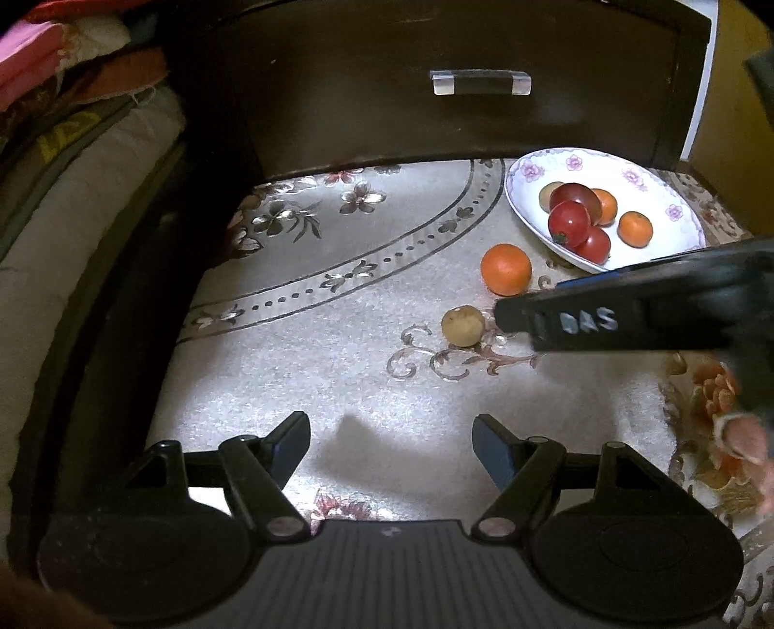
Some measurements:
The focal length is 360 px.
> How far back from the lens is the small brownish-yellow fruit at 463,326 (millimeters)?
199 millimeters
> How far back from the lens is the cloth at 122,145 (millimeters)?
188 millimeters
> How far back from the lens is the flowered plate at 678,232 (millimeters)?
226 millimeters
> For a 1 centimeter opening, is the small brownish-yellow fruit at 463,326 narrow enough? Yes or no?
no
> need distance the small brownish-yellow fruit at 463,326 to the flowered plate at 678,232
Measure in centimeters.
23 centimeters
